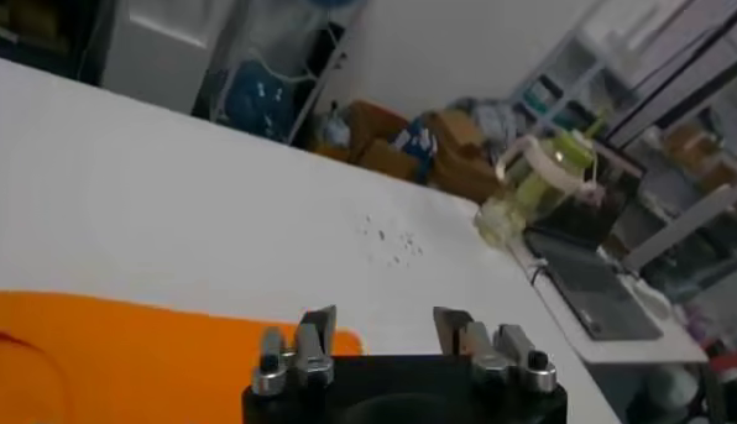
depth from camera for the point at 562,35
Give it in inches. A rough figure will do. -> ~91 in
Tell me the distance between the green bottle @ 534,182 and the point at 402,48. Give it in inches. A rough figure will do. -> ~63 in
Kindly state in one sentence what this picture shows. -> The picture shows an open gripper above a white table in a cluttered room, viewed at a tilted angle.
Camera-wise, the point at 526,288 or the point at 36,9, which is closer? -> the point at 526,288
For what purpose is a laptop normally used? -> It is normally used for portable computing tasks.
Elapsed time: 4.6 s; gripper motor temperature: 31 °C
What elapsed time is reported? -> 4.6 s
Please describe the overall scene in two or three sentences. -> A black gripper with metallic jaws is positioned over a white table, with an orange item lying at the lower left and a cluster of small dark specks on the surface. A greenish transparent container stands near the far corner of the table, beside an open laptop. The background is a cluttered room with brown boxes, shelving and assorted items.
